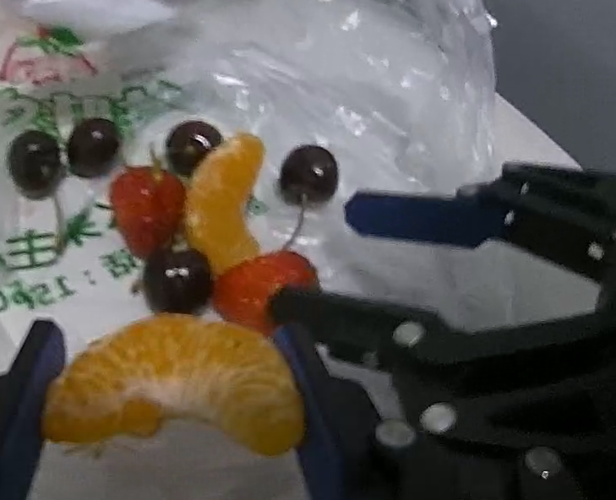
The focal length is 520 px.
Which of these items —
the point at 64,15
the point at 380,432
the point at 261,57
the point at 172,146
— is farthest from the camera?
the point at 261,57

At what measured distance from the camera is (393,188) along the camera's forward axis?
0.265 m

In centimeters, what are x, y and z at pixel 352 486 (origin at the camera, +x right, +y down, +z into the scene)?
(0.9, 3.7, 7.6)

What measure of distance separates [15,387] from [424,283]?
188 mm

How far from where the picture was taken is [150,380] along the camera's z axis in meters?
0.099

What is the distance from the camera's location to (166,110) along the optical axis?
0.270 meters

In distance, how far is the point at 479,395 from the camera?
0.116m

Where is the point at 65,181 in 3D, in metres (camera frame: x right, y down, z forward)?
(-0.112, -0.032, 0.221)

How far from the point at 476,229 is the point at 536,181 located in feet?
0.103

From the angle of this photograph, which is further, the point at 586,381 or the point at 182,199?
the point at 182,199

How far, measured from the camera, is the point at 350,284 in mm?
227

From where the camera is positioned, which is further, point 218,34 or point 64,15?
point 218,34

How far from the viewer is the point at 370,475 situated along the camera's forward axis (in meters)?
0.079

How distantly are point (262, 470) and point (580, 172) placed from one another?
157 millimetres

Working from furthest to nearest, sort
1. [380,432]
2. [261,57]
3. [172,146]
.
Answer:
[261,57], [172,146], [380,432]

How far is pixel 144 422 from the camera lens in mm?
96

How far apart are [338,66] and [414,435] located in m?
0.218

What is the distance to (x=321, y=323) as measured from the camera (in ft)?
0.493

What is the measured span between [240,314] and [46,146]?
11.3cm

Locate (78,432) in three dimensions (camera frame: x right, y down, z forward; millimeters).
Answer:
(-43, 37, 91)

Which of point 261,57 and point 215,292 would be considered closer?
point 215,292

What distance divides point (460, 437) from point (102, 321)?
5.39 inches

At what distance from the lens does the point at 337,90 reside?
267 millimetres
